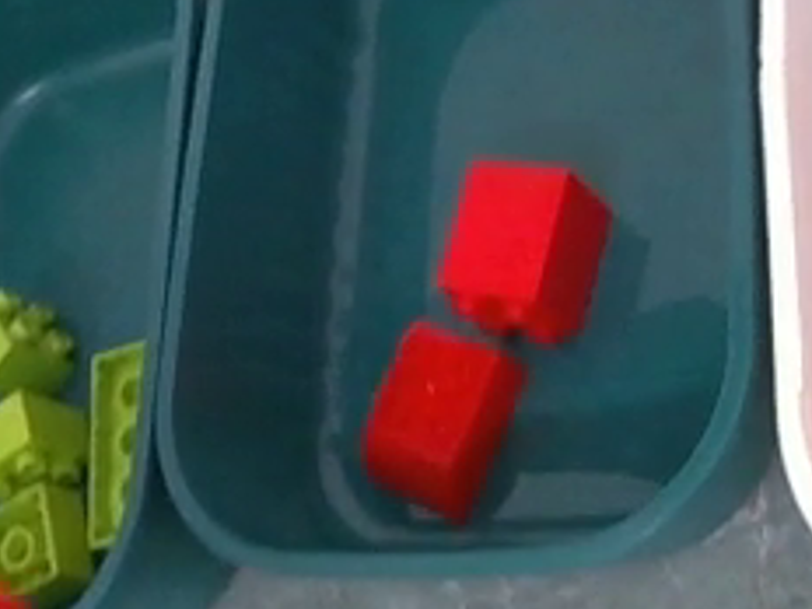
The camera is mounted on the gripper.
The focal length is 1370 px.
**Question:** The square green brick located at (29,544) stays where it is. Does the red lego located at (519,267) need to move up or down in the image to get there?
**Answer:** down

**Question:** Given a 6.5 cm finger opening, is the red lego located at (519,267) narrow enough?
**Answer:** yes

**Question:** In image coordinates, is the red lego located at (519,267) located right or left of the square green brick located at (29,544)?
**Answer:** right

